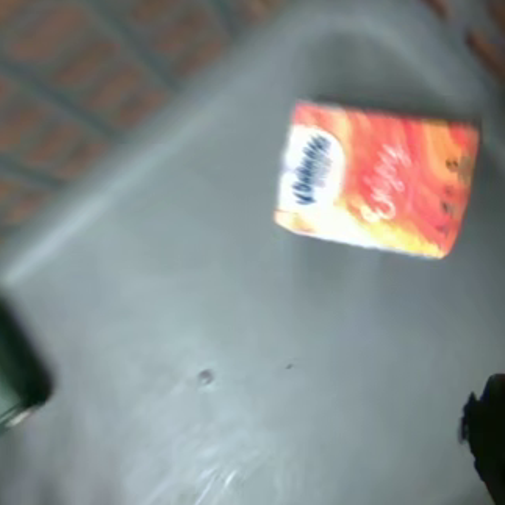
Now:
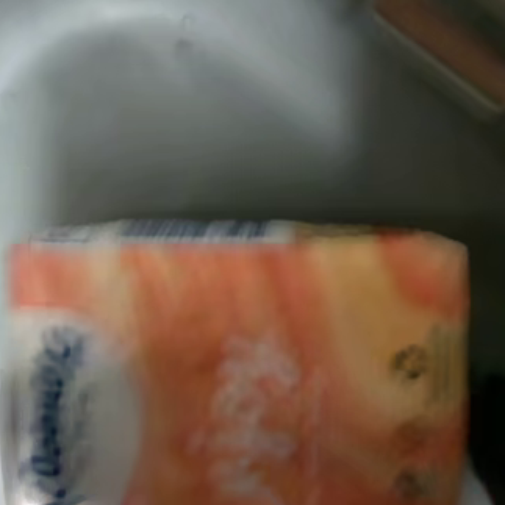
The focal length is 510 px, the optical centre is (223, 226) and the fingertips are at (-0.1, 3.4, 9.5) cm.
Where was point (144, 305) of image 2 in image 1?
[353, 131]
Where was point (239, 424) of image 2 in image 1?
[384, 176]
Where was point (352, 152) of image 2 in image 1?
[443, 98]
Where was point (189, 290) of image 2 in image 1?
[372, 128]
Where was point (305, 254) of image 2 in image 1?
[419, 121]
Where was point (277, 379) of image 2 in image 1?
[402, 162]
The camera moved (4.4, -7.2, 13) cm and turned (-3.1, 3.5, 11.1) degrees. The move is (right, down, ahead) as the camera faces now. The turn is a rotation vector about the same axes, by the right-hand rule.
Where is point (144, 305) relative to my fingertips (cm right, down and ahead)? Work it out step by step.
Match in image 1: (353, 131)
Lens distortion: small
With the camera's turn undone = (353, 131) rotated by (3.1, -3.5, -11.1) degrees = (299, 83)
Disparity in y = 83 - 305 = -222 px
Pixels from centre = 83 - 226 = -143 px
Depth = (focal length * move down - pixels from centre * move ahead) / disparity = (510 * (-7.2) - (-143) * 13) / (-222) = (-3672 - (-1859)) / (-222) = -1813 / (-222) = 8.2 cm
Right of the camera = (x - centre x) * depth / focal length = (144 - 223) * 8.2 / 510 = -1.3 cm
Down from the camera = (y - centre y) * depth / focal length = (305 - 226) * 8.2 / 510 = 1.3 cm
Offset = (right, down, depth) - fingertips = (-1.3, 1.3, 8.2) - (-0.1, 3.4, 9.5) = (-1.2, -2.1, -1.3) cm
Would closing now pinch that exact spot? no
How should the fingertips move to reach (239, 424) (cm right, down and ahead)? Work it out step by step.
Match in image 1: (384, 176)
Lens distortion: small
With the camera's turn undone = (384, 176) rotated by (3.1, -3.5, -11.1) degrees = (337, 122)
Disparity in y = 122 - 424 = -302 px
Pixels from centre = 122 - 226 = -104 px
Depth = (focal length * move down - pixels from centre * move ahead) / disparity = (510 * (-7.2) - (-104) * 13) / (-302) = (-3672 - (-1352)) / (-302) = -2320 / (-302) = 7.7 cm
Right of the camera = (x - centre x) * depth / focal length = (239 - 223) * 7.7 / 510 = 0.2 cm
Down from the camera = (y - centre y) * depth / focal length = (424 - 226) * 7.7 / 510 = 3.0 cm
Offset = (right, down, depth) - fingertips = (0.2, 3.0, 7.7) - (-0.1, 3.4, 9.5) = (0.3, -0.4, -1.8) cm
Would closing now pinch that exact spot? maybe
